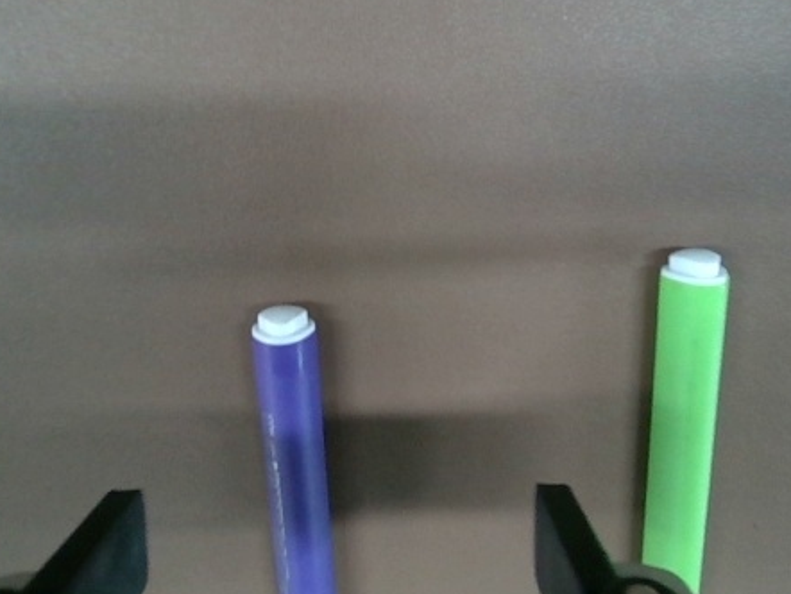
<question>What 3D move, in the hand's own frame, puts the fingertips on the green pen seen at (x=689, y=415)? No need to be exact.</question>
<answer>9 centimeters right, 2 centimeters up and 1 centimeter forward in the hand's frame.</answer>
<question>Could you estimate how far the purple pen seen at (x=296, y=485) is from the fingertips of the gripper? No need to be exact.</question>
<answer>About 2 centimeters.</answer>
